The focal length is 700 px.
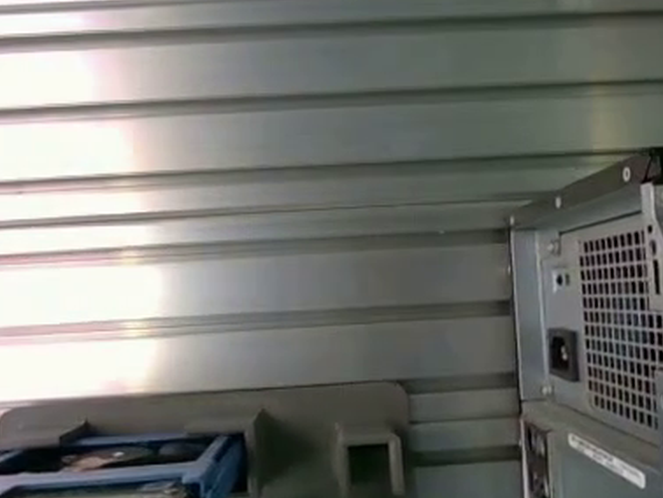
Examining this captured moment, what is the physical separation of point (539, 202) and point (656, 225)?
112 mm

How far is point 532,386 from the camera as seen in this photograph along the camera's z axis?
363 mm

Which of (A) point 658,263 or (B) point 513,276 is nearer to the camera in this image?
(A) point 658,263

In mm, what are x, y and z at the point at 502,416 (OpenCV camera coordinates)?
(94, 92, 375)

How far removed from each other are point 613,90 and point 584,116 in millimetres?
22

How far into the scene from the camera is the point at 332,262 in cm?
37.9

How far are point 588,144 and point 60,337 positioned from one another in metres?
0.309

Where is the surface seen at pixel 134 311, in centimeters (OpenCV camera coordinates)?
(-10.7, 3.4, 37.5)

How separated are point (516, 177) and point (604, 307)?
0.382ft

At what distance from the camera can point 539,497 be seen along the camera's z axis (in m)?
0.336

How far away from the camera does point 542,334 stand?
1.189 ft

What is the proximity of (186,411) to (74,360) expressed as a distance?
0.221 feet

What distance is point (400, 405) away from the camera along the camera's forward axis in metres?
0.369

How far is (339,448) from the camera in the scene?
1.077 feet

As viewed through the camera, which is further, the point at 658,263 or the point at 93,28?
the point at 93,28

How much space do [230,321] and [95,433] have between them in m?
0.092

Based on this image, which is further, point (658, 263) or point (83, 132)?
point (83, 132)

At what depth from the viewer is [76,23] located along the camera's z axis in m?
0.386

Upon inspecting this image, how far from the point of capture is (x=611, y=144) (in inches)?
15.21

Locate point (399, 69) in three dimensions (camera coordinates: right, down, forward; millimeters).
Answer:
(37, -99, 387)

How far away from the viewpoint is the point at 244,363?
37.4 centimetres
